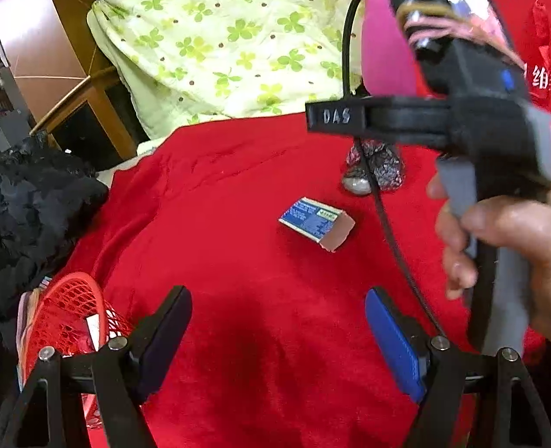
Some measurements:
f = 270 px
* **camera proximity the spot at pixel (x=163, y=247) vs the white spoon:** No white spoon in this image.
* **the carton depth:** 35.9 cm.
